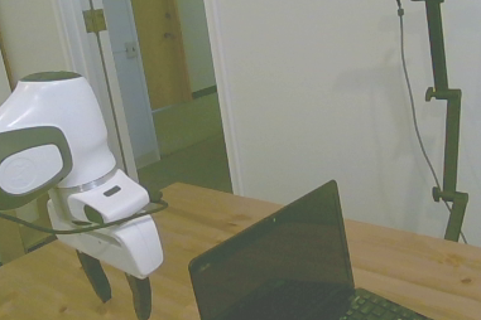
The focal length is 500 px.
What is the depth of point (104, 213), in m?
0.571
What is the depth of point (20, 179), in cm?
51.5
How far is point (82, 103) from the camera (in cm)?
57.5
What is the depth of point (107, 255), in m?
0.634
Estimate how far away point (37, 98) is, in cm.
54.6
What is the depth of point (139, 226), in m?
0.593
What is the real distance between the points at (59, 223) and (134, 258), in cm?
16.5
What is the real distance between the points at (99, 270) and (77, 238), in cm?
6.9
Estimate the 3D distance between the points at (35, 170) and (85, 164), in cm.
7.0
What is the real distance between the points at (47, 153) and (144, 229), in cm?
14.6
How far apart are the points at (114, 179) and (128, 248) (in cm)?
8.9
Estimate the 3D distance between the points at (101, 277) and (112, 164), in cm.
20.1
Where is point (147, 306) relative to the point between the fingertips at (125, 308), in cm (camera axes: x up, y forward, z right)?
1.5, -3.7, 3.8
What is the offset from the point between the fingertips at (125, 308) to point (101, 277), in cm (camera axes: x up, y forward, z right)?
4.0, 1.1, -3.7
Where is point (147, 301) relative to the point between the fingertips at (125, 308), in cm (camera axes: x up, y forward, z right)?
2.3, -3.9, 3.9
